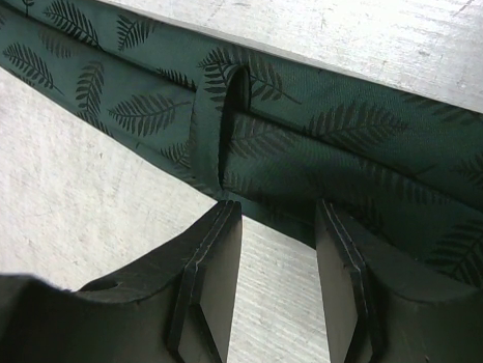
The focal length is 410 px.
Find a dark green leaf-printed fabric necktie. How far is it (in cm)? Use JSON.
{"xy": [482, 196], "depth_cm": 12.2}
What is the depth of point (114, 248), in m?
0.222
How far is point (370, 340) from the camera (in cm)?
6.8
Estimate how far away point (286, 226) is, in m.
0.159
